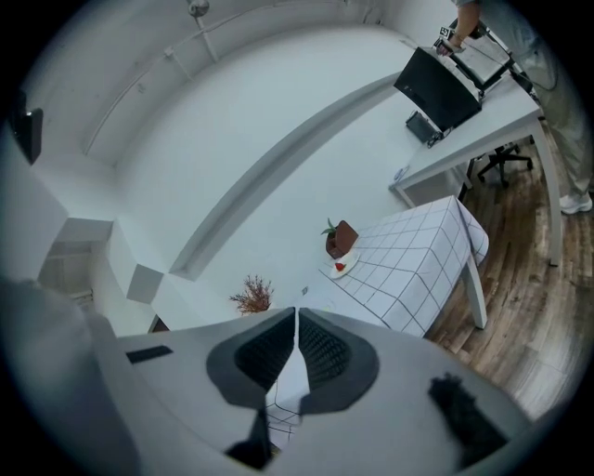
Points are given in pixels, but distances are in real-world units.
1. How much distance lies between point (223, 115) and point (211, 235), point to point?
0.856 metres
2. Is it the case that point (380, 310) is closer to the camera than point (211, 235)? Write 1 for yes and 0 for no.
1
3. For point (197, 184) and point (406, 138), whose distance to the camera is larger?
Point (406, 138)
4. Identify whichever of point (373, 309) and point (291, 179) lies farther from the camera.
Point (291, 179)
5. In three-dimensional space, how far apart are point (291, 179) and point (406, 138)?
1.099 metres
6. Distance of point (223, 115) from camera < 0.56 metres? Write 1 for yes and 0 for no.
0
